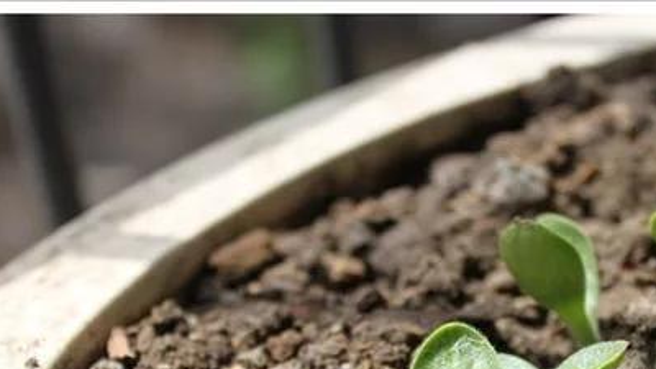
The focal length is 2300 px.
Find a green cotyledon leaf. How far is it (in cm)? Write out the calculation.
Location: (555, 269)
Endpoints: (522, 220), (599, 337)
Size in the image = √((599 - 522)² + (337 - 220)²) = 140 px
Physical size ≈ 2.7 cm
Depth = focal length × physical size / size in the image = 2300 × 2.7 / 140 = 44.4 cm
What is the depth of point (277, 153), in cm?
51.2
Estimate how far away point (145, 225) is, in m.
0.485
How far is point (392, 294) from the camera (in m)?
0.485
